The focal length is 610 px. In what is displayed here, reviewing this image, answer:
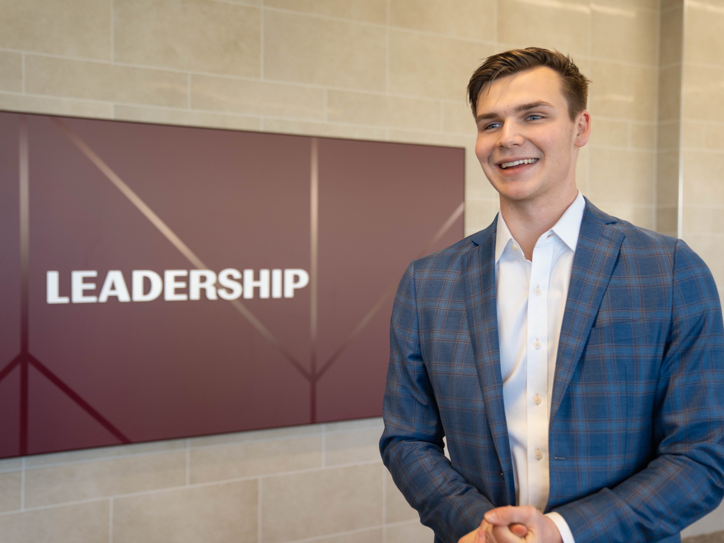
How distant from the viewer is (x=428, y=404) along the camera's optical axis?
4.32 feet

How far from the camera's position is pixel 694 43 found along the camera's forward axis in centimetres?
323

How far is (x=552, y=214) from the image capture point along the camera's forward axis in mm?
1241

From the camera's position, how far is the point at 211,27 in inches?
96.4

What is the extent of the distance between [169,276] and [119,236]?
0.23 meters

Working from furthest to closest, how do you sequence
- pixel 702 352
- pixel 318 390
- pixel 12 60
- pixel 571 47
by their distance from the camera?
pixel 571 47 > pixel 318 390 > pixel 12 60 > pixel 702 352

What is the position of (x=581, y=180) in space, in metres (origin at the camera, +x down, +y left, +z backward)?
(-0.47, -1.13, -3.14)

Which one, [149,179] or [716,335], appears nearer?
[716,335]

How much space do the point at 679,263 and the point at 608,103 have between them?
7.74 feet

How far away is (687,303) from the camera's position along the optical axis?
3.56 feet

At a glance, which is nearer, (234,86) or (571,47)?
(234,86)

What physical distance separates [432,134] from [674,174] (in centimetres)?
142

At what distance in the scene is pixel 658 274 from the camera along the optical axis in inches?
44.1

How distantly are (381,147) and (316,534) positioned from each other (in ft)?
5.58

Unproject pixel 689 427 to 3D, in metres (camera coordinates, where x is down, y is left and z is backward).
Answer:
(0.27, -0.56, -1.04)

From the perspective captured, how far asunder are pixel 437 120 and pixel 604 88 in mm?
1024

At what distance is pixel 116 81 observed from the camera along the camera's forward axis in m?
2.32

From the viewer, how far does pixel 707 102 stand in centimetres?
328

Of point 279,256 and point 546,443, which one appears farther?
point 279,256

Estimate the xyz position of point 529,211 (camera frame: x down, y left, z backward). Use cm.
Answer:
(-12, -34, -124)

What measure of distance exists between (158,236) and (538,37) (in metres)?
2.05

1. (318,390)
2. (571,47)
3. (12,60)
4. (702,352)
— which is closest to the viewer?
(702,352)

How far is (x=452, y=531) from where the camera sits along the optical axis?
113cm
